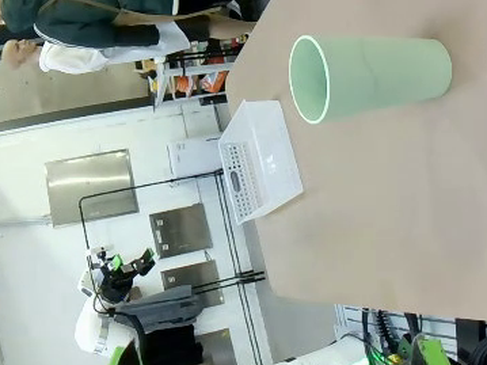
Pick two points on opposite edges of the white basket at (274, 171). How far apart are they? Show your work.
Real size ≈ 23.6 cm
Opposite edges: (243, 104), (271, 210)
Size in pixels = √((271 - 243)² + (210 - 104)²) = 110 px
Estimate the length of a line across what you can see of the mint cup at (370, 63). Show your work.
Real size ≈ 7.0 cm
Opposite edges: (370, 38), (370, 109)
Size in pixels = 109 - 38 = 71 px
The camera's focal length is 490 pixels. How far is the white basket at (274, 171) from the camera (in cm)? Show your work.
Distance = focal length · real size / size in pixels = 490 · 23.6 / 110 = 105.1 cm
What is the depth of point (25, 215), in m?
3.906
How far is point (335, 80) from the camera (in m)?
0.434
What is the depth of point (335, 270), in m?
0.876
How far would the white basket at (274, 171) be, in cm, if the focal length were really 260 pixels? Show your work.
Distance = focal length · real size / size in pixels = 260 · 23.6 / 110 = 55.8 cm
